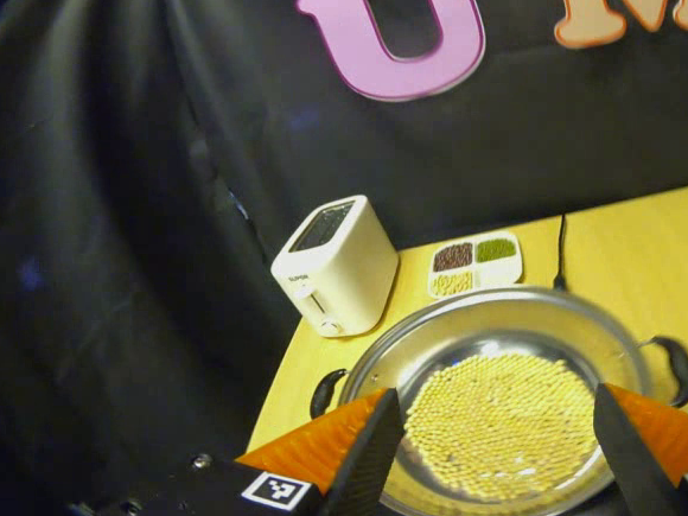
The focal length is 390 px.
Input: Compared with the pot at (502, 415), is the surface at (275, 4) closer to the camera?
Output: No.
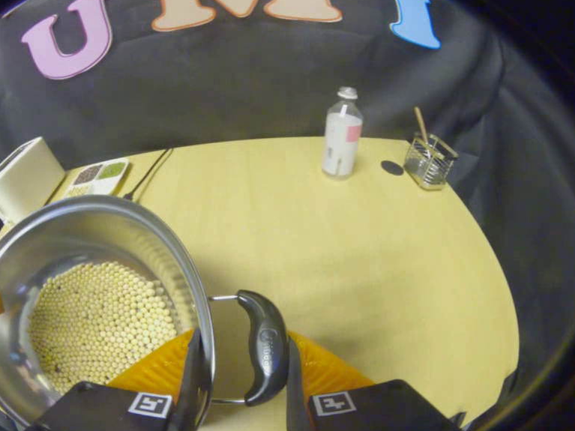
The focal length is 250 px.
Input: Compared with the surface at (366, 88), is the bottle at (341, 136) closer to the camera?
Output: Yes.
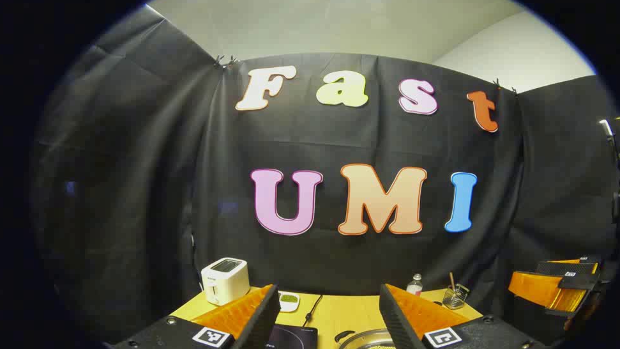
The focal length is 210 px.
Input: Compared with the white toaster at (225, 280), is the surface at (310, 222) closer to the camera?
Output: No.
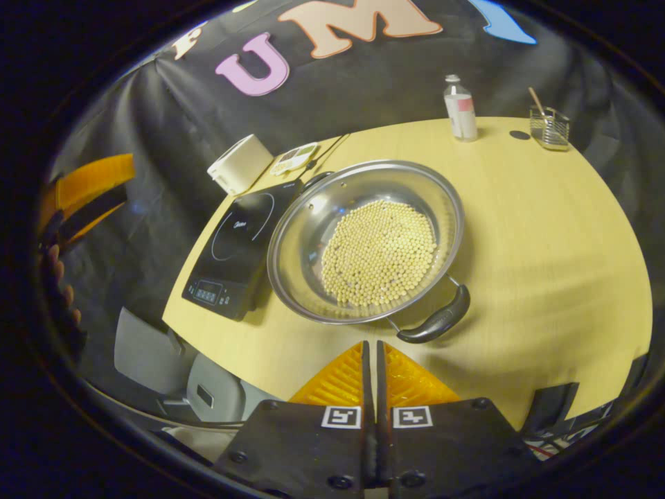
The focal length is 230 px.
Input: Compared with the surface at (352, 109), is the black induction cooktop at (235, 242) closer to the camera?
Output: Yes.
